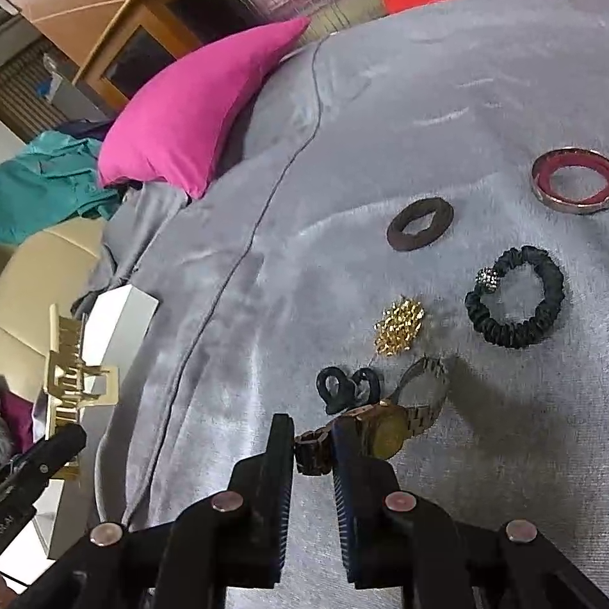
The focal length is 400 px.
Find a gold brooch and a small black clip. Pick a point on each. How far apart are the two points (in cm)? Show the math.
Gold brooch: pixel (400, 326), depth ≈ 21.9 cm
Small black clip: pixel (346, 384), depth ≈ 21.5 cm
Difference across the image ≈ 4.4 cm
Depth difference = 21.9 − 21.5 = 0.4 cm
Distance = √(difference across the image² + depth difference²) = √(4.4² + 0.4²) = 4.4 cm
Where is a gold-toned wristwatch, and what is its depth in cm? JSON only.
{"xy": [390, 429], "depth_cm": 14.2}
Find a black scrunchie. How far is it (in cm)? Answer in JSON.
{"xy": [515, 298], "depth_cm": 18.5}
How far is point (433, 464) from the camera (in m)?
0.170
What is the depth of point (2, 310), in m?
0.677
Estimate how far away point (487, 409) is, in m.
0.167
